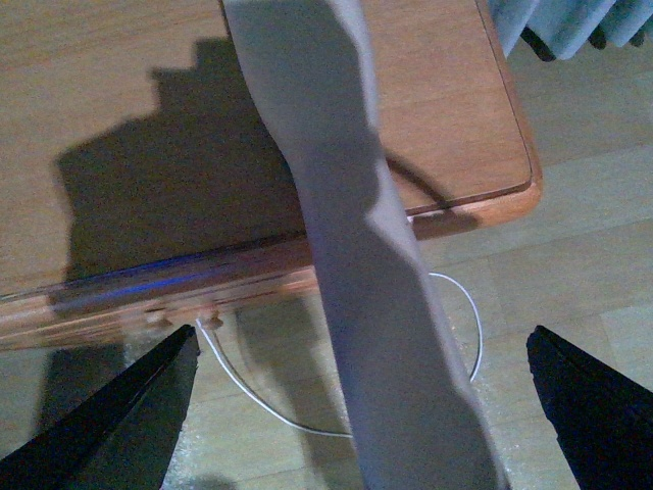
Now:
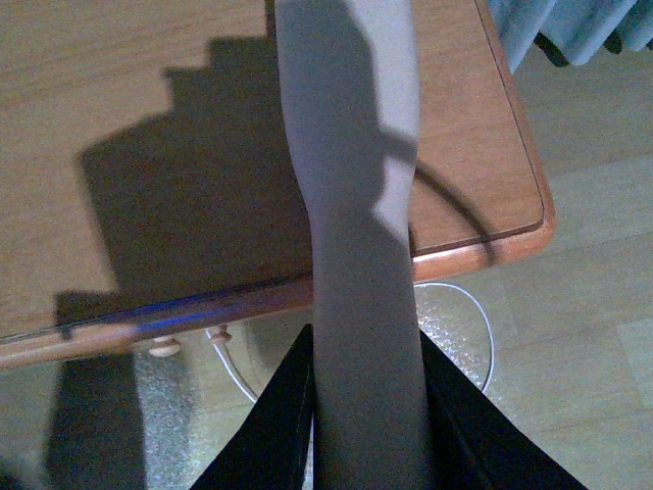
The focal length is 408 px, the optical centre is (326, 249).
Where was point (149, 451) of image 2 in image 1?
hidden
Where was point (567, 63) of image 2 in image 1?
[554, 58]
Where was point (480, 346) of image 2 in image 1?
[468, 335]
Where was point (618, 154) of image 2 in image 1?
[603, 147]
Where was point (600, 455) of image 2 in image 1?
hidden
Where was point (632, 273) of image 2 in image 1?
[616, 262]
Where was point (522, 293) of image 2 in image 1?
[510, 282]
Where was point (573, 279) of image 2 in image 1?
[560, 268]
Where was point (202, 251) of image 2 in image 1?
[197, 212]
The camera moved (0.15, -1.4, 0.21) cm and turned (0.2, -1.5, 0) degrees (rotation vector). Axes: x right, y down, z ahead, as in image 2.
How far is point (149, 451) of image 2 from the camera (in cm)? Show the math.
Same point in image 1: hidden, so can't triangulate
Depth ≈ 62.4 cm
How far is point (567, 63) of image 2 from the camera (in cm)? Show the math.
Same point in image 1: (554, 58)
Lens distortion: small
With the camera's turn undone = (554, 58) rotated by (-0.2, 1.5, 0) degrees = (568, 57)
Disparity in y = 57 - 63 = -6 px, too small to triangulate
Depth ≈ 68.6 cm
